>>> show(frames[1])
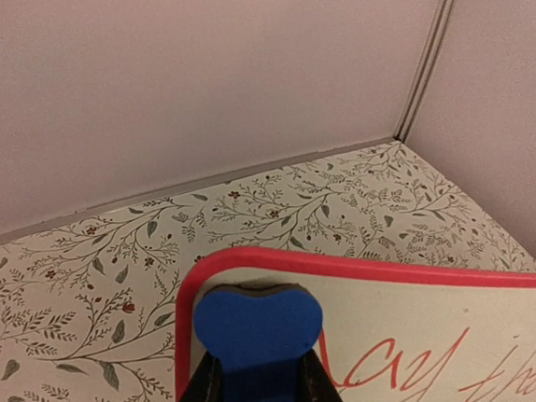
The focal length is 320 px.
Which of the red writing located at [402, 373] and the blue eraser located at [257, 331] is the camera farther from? The red writing.
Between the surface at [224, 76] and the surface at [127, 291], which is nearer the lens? The surface at [127, 291].
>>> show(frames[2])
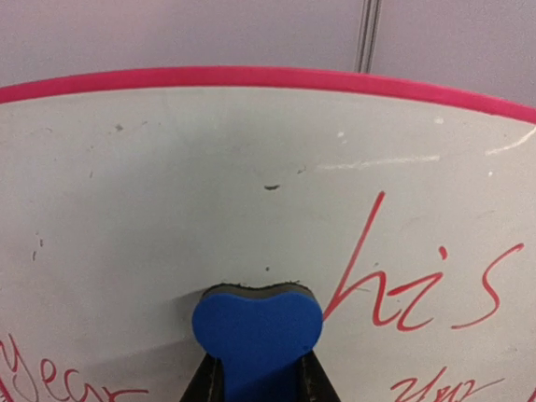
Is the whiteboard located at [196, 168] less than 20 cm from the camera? Yes.
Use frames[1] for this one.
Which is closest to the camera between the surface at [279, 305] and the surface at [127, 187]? The surface at [279, 305].
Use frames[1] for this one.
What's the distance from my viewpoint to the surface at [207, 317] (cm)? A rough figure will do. Roughly 8 cm.
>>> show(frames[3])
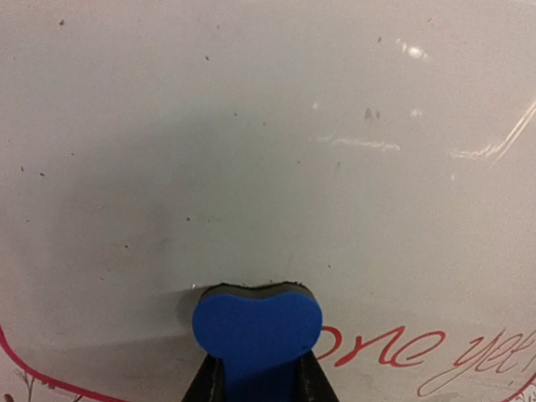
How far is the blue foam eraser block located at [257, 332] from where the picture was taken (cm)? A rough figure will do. Roughly 8 cm.
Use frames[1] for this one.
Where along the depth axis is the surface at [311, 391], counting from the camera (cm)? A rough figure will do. Roughly 7 cm.
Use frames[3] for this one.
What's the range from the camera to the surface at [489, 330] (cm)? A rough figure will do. Roughly 12 cm.
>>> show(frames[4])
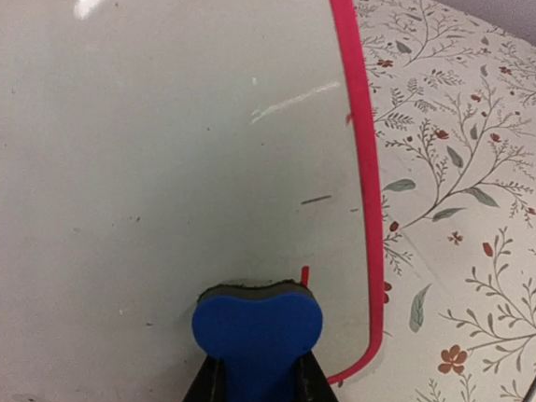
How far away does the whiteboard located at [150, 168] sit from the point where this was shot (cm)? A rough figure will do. Roughly 8 cm.
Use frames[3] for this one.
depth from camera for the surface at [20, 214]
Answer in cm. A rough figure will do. Roughly 9 cm.
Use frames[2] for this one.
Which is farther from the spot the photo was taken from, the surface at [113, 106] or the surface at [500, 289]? The surface at [500, 289].
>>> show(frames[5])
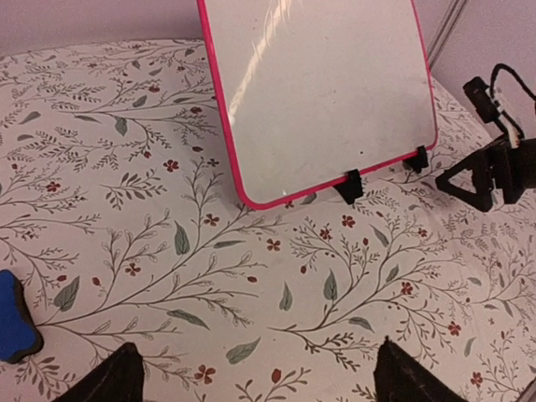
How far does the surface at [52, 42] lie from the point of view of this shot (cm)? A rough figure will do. Roughly 44 cm.
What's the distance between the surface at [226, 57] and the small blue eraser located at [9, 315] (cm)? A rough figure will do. Roughly 27 cm.
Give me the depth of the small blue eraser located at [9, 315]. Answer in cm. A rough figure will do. Roughly 17 cm.
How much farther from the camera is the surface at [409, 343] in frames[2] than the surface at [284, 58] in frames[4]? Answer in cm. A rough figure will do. 4 cm.
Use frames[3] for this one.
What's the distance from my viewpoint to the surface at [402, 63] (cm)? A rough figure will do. Roughly 8 cm.
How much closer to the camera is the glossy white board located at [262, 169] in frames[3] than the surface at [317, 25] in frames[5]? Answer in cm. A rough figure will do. 21 cm.
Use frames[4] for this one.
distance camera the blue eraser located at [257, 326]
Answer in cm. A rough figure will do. Roughly 8 cm.
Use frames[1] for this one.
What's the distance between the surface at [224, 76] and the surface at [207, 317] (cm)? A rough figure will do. Roughly 44 cm.
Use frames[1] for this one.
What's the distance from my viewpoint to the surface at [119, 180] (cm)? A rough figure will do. Roughly 47 cm.
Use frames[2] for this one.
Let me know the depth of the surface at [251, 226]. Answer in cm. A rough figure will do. Roughly 10 cm.
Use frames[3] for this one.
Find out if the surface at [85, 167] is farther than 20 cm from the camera No.
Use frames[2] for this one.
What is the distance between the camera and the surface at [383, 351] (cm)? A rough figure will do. Roughly 11 cm.
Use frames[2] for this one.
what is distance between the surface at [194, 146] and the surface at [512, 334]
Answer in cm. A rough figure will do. Roughly 16 cm.
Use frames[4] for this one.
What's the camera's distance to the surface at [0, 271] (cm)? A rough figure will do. Roughly 8 cm.
